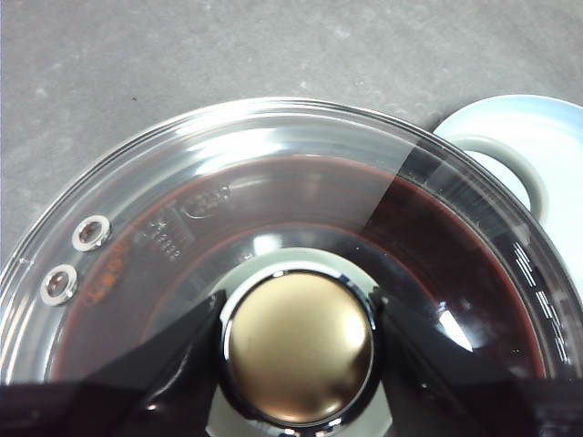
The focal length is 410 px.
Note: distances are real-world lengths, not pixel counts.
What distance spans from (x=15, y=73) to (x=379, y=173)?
390 millimetres

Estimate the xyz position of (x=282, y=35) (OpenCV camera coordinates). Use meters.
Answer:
(-0.015, -0.182, 0.411)

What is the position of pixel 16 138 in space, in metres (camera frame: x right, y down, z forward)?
(-0.249, -0.071, 0.367)

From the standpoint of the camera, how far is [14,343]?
0.550 ft

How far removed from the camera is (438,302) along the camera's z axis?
0.175 meters

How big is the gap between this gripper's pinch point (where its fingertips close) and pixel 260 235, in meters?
0.061

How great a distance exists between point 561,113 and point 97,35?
1.445 ft

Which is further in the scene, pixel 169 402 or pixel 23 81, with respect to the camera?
pixel 23 81

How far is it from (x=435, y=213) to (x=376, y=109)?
0.219 meters

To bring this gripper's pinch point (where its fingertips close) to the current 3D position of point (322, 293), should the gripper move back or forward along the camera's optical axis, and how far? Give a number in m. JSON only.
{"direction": "back", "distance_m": 0.024}

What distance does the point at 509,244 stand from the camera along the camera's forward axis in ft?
0.571

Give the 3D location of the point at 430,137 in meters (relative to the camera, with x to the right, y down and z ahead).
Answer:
(0.060, -0.037, 0.187)

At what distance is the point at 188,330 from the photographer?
0.101 meters

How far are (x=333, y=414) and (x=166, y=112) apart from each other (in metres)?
0.336

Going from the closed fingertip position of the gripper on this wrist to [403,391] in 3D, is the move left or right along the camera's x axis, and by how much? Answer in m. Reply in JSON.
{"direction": "right", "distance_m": 0.025}

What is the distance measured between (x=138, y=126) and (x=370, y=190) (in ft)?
0.864

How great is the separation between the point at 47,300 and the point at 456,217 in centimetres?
17.6

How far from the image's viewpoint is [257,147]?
0.188 metres

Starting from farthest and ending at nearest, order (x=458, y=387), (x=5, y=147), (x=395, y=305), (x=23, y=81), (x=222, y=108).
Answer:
(x=23, y=81)
(x=5, y=147)
(x=222, y=108)
(x=395, y=305)
(x=458, y=387)

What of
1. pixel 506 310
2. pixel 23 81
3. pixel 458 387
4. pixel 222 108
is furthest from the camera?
pixel 23 81

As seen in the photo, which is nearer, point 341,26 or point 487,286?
point 487,286

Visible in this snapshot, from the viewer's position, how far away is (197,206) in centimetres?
18.6

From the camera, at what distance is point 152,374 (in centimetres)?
8.2

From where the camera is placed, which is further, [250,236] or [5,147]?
[5,147]

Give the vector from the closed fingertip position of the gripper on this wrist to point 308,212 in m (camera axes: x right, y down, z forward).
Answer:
(0.005, -0.030, 0.055)

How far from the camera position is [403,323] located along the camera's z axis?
10.4 cm

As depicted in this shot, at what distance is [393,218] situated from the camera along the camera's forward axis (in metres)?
0.185
